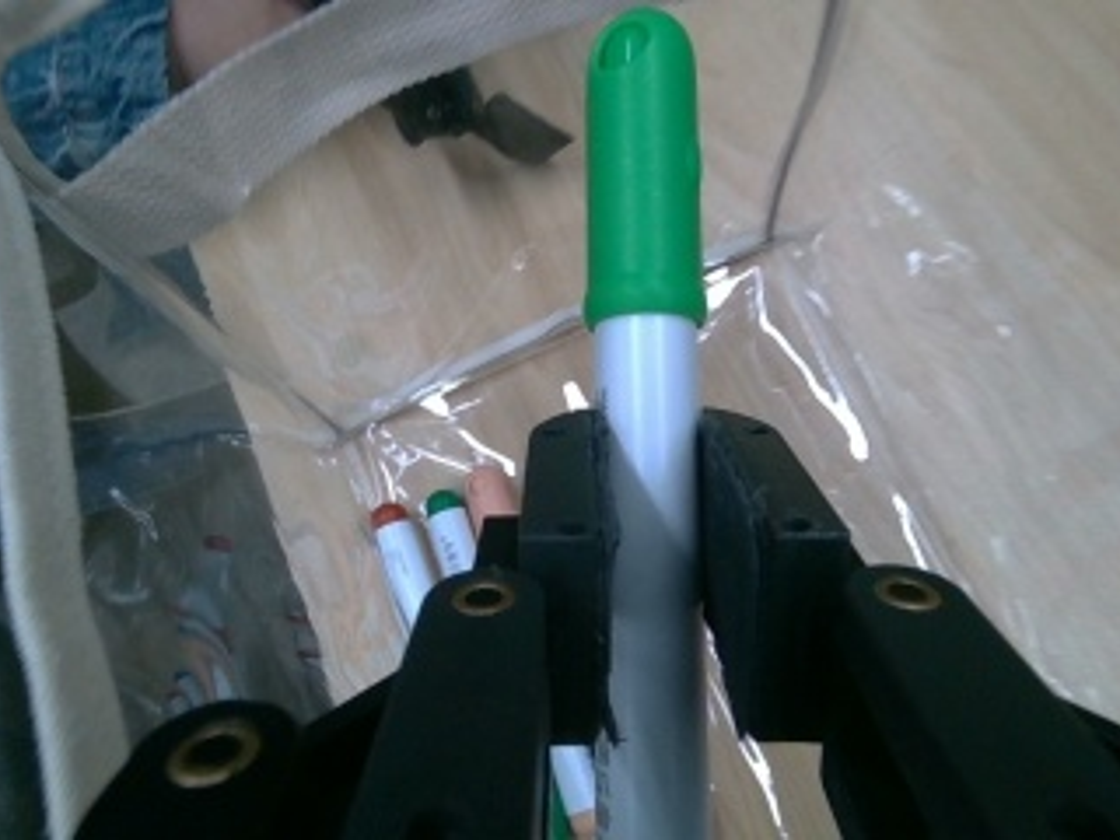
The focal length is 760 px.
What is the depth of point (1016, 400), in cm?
29.5
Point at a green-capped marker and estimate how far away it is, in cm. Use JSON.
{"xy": [642, 85], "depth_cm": 11.7}
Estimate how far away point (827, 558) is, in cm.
7.5
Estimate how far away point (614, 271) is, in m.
0.114
